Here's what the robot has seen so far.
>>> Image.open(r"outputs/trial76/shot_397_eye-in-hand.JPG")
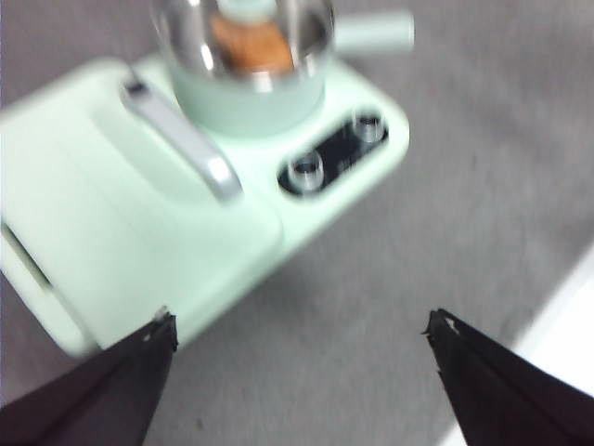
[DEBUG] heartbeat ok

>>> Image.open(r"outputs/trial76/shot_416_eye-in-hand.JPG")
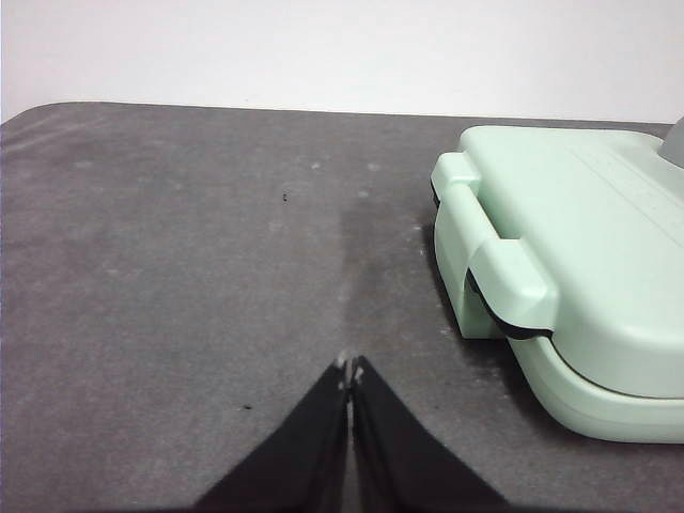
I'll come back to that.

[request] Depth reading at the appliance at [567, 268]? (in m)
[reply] 0.221 metres
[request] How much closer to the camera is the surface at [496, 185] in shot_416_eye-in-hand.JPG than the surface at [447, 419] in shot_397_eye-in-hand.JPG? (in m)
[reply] 0.071 metres
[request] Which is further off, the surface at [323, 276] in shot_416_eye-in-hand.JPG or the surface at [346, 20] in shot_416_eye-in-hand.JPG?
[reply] the surface at [346, 20] in shot_416_eye-in-hand.JPG
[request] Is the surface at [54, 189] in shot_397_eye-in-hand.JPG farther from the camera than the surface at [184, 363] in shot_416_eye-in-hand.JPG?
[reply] yes
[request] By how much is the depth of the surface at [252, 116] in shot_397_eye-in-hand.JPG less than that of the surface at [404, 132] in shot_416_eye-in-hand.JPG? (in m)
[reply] 0.257 metres
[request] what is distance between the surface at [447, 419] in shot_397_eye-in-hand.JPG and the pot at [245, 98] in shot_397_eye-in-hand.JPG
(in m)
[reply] 0.324 metres
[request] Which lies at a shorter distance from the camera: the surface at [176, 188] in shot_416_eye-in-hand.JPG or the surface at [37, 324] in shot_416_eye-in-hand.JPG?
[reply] the surface at [37, 324] in shot_416_eye-in-hand.JPG
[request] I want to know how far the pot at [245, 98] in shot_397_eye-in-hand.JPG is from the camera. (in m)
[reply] 0.346 metres
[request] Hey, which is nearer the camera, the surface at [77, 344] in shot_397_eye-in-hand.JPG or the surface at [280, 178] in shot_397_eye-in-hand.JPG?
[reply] the surface at [77, 344] in shot_397_eye-in-hand.JPG
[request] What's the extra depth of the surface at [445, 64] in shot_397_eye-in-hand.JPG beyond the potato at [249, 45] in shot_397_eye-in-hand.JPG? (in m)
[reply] 0.174 metres
